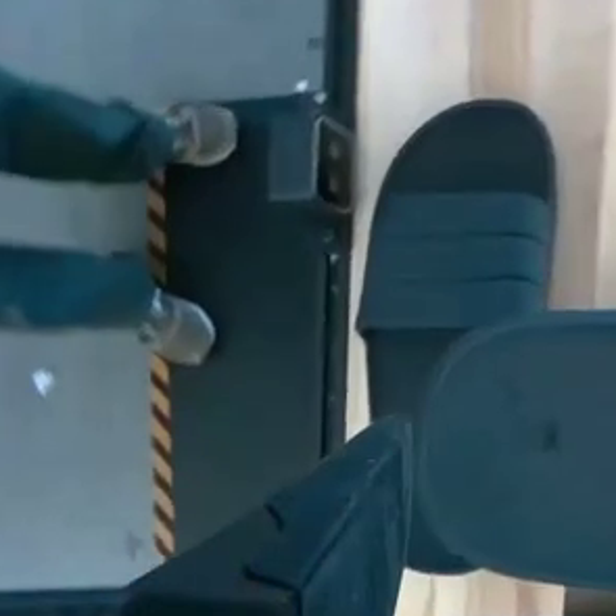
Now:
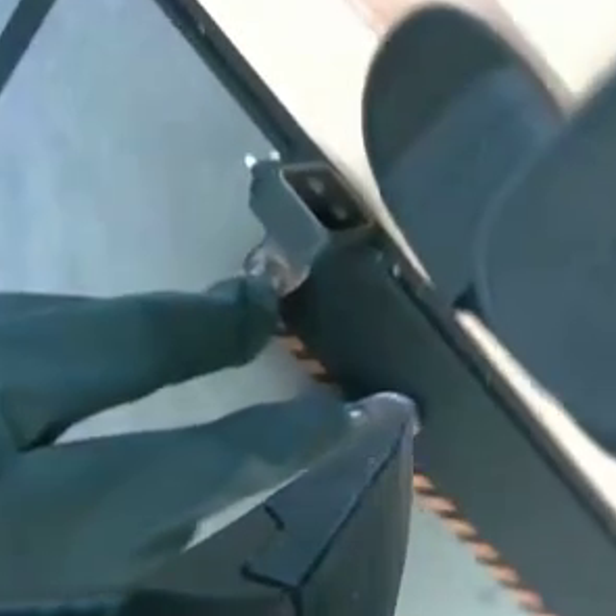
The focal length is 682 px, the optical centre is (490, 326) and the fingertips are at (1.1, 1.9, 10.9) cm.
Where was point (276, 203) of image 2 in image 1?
[296, 140]
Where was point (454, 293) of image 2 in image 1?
[369, 323]
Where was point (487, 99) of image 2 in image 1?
[512, 212]
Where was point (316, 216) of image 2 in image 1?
[317, 175]
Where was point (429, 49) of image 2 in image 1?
[501, 139]
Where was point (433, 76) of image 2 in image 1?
[488, 160]
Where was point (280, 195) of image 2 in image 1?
[305, 138]
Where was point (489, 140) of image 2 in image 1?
[489, 242]
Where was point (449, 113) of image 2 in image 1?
[478, 198]
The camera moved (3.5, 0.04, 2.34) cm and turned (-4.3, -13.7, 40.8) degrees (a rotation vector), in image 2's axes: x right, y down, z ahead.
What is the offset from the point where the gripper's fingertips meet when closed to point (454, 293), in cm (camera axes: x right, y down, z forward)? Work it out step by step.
Match in image 1: (369, 323)
Lens distortion: small
Corrected for the turn = (369, 323) rotated by (4.3, 13.7, -40.8) degrees = (530, 299)
Disparity in x = 530 − 454 = 76 px
Pixels from centre = 530 − 490 = 40 px
Depth = (focal length × move right − pixels from centre × move ahead) ÷ disparity = (682 × 3.5 − 40 × 2.34) ÷ 76 = (2387 − 93.6) ÷ 76 = 2293.4 ÷ 76 = 30.2 cm
Right of the camera = (x − centre x) × depth ÷ focal length = (454 − 490) × 30.2 ÷ 682 = -1.6 cm
Down from the camera = (y − centre y) × depth ÷ focal length = (293 − 326) × 30.2 ÷ 682 = -1.5 cm
From the fingertips = (right, down, depth) − fingertips = (-1.6, -1.5, 30.2) − (1.1, 1.9, 10.9) = (-2.7, -3.4, 19.3) cm
Between the fingers? no
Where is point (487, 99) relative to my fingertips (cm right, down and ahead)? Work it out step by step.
Match in image 1: (512, 212)
Lens distortion: small
Corrected for the turn = (512, 212) rotated by (4.3, 13.7, -40.8) degrees = (565, 117)
Disparity in x = 565 − 487 = 78 px
Pixels from centre = 565 − 490 = 75 px
Depth = (focal length × move right − pixels from centre × move ahead) ÷ disparity = (682 × 3.5 − 75 × 2.34) ÷ 78 = (2387 − 175.5) ÷ 78 = 2211.5 ÷ 78 = 28.4 cm
Right of the camera = (x − centre x) × depth ÷ focal length = (487 − 490) × 28.4 ÷ 682 = -0.1 cm
Down from the camera = (y − centre y) × depth ÷ focal length = (99 − 326) × 28.4 ÷ 682 = -9.5 cm
From the fingertips = (right, down, depth) − fingertips = (-0.1, -9.5, 28.4) − (1.1, 1.9, 10.9) = (-1.2, -11.4, 17.5) cm
Between the fingers? no
